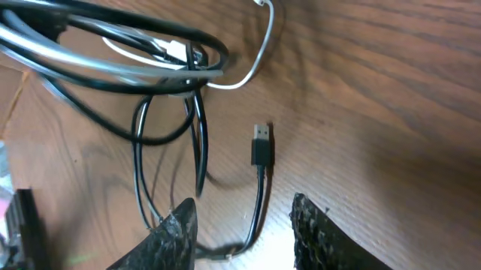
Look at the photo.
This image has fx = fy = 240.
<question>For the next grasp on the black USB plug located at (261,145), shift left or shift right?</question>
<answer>Right.</answer>
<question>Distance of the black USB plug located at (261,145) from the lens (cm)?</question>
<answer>Around 19.1 cm.</answer>
